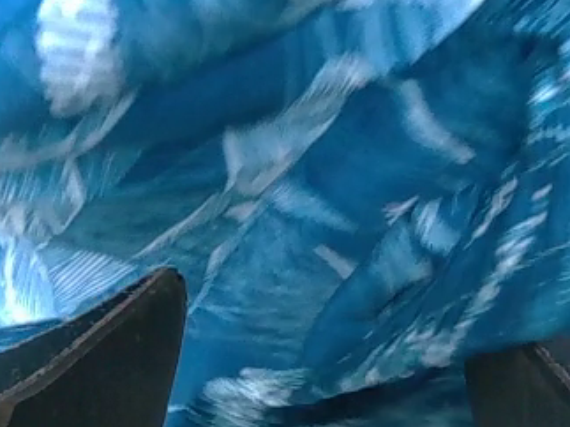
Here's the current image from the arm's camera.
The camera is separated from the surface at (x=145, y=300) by 12.7 centimetres.
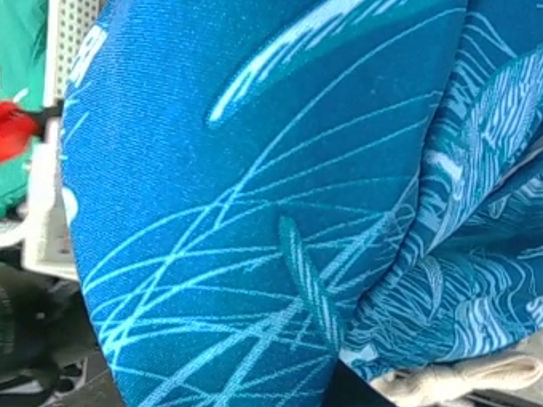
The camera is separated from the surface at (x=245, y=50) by 6.9 centimetres.
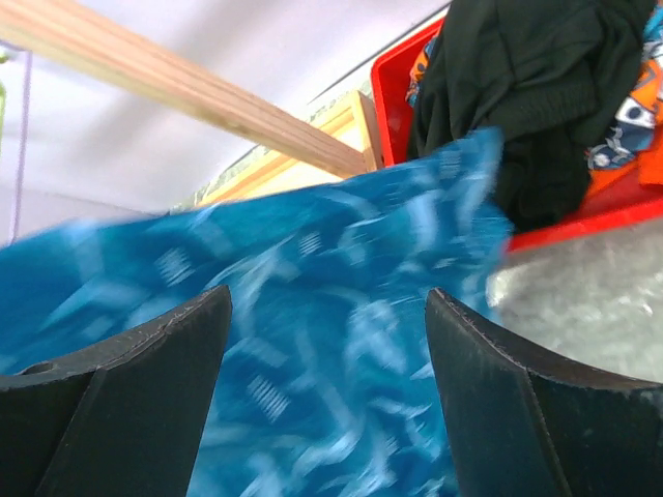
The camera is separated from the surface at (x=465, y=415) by 10.1 centimetres.
